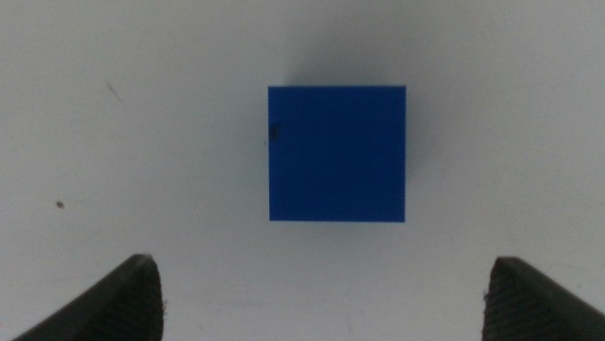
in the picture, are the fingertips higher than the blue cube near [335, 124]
no

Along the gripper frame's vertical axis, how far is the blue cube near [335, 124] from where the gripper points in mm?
up: 15

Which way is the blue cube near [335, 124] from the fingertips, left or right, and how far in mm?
right: 9

